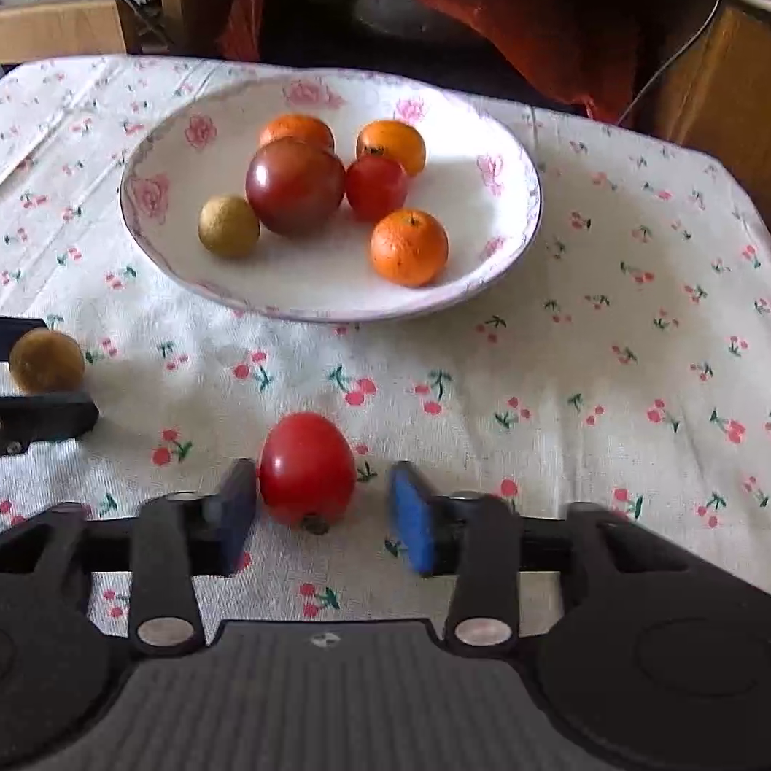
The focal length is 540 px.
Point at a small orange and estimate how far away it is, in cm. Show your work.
Location: (408, 241)
Endpoints: (373, 229), (444, 265)
Apparent size = √((444 − 373)² + (265 − 229)²) = 80 px
Real size ≈ 3.0 cm
Distance from the camera = focal length × real size ÷ apparent size = 540 × 3.0 ÷ 80 = 20.2 cm
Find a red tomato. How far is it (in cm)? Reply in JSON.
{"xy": [376, 181], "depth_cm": 21.9}
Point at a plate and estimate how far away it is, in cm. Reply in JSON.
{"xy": [478, 184], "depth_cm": 23.9}
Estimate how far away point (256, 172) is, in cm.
21.1
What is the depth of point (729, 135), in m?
0.28
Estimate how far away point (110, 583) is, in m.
0.13
